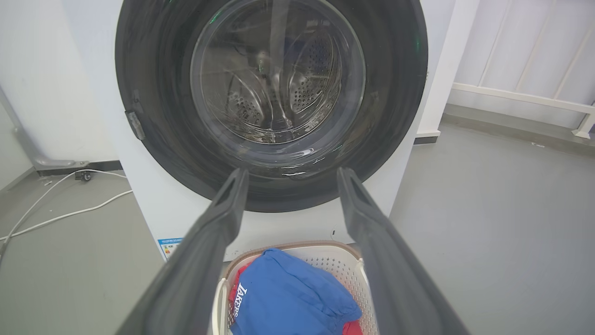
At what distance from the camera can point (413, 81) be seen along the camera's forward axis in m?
0.384

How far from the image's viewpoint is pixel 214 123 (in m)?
0.434

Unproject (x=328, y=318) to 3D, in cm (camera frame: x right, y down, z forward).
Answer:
(6.7, 31.5, 44.9)

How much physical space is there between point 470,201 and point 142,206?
1.101 m

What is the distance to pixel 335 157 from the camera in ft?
1.520

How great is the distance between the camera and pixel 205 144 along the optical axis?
16.62 inches

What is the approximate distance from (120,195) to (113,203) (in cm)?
4.8

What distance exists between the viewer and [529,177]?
3.322 feet

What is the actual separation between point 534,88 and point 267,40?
1.743m

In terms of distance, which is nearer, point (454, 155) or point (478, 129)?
point (454, 155)

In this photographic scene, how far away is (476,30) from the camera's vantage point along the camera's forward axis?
1357mm

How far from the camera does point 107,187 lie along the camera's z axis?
948 millimetres

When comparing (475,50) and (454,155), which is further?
(475,50)

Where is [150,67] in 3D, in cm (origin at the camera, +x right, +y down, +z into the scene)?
(-21.3, -13.8, 33.3)

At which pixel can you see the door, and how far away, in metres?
(153, 70), 0.337 metres

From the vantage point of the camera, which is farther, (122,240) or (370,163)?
(122,240)

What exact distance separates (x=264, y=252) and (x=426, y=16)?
0.543 m

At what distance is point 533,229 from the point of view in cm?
75.4
